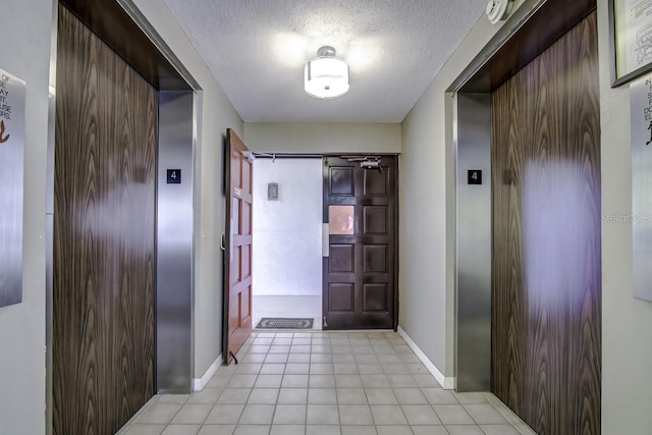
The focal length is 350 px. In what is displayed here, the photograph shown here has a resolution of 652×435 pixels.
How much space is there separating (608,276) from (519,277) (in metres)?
0.92

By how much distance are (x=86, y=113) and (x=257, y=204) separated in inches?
194

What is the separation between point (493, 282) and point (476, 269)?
0.15m

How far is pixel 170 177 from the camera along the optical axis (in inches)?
96.6

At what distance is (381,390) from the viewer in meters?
2.56

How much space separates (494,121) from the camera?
98.5 inches

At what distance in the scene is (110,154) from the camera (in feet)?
6.28

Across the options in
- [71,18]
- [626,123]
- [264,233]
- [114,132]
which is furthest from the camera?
[264,233]

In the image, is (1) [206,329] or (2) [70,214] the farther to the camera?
(1) [206,329]

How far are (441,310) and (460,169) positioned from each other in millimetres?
1065

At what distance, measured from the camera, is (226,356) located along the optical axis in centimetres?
300

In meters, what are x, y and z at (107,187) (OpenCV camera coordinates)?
(-1.18, -0.16, 1.88)

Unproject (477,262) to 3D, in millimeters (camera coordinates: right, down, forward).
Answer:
(1083, 321, 2504)

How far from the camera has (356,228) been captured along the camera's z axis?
165 inches

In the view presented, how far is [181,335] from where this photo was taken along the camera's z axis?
8.00 feet

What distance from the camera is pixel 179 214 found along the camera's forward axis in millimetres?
2445

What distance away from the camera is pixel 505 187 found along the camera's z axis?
2.34 meters

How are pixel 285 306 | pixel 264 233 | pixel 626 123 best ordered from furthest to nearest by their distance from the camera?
pixel 264 233 > pixel 285 306 > pixel 626 123

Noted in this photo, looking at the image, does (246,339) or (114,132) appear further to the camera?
(246,339)

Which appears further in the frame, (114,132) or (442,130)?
(442,130)

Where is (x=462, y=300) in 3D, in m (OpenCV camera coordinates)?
(0.97, 0.59, 2.51)

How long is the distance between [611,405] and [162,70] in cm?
275

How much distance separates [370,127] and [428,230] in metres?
1.60
